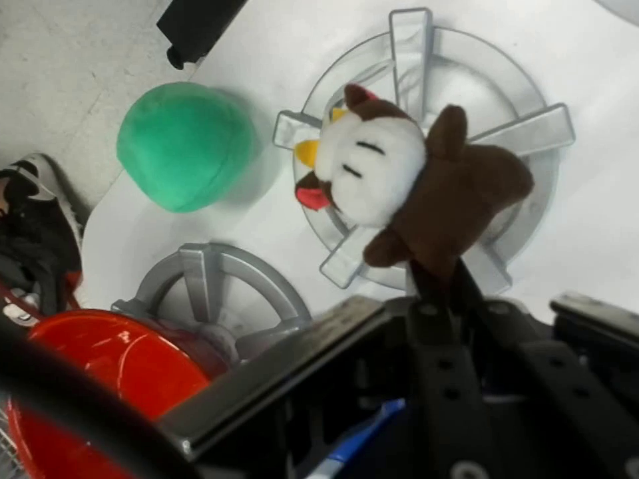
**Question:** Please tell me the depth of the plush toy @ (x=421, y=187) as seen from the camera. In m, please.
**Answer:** Approx. 0.154 m

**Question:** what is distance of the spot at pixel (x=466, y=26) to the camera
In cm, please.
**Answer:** Approx. 22.7 cm

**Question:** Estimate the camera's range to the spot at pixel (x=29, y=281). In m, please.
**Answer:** Approx. 0.967 m

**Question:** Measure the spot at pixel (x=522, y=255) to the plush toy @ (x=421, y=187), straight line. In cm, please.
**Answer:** Approx. 11.9 cm

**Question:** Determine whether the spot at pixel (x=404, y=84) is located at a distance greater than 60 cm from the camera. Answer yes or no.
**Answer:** No

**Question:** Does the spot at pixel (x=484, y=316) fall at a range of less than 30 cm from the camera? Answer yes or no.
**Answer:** Yes

